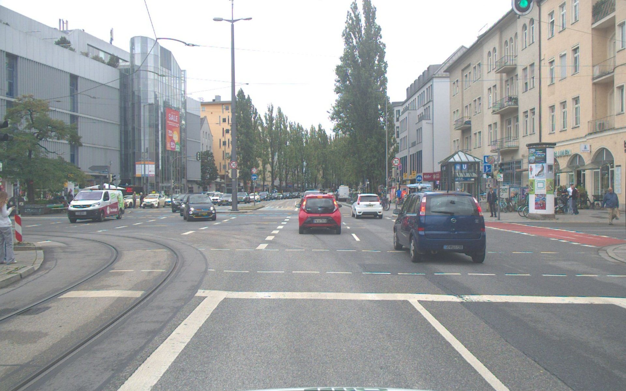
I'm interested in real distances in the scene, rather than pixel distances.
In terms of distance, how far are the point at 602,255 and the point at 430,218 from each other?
5.62m

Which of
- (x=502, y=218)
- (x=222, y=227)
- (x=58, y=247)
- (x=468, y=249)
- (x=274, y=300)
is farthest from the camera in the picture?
(x=502, y=218)

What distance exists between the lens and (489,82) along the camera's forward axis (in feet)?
195

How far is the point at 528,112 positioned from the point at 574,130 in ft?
29.3

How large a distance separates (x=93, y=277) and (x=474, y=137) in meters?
60.8

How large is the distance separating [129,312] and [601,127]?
121 feet

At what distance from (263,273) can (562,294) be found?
528 cm

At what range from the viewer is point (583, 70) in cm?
3932

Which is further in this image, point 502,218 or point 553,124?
point 553,124

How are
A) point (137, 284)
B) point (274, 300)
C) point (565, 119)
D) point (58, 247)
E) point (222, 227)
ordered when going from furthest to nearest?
1. point (565, 119)
2. point (222, 227)
3. point (58, 247)
4. point (137, 284)
5. point (274, 300)

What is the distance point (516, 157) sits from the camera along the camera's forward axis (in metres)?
52.0

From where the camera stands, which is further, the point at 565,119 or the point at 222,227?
the point at 565,119

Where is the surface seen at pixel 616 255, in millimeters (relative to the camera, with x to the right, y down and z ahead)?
(7609, 1545, 13416)

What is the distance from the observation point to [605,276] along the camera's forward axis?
10268 mm

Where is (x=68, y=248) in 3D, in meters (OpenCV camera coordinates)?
(-7.14, 1.54, 15.08)

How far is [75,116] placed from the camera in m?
75.0

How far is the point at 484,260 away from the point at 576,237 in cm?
896

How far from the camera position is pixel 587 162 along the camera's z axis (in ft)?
128

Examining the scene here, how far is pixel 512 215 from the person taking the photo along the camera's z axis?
32.9 m

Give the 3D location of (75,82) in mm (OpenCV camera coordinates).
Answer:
(-34663, -14939, 75138)

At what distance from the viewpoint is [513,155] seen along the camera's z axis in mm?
52848

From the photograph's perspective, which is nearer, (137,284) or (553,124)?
(137,284)

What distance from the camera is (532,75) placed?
4859cm
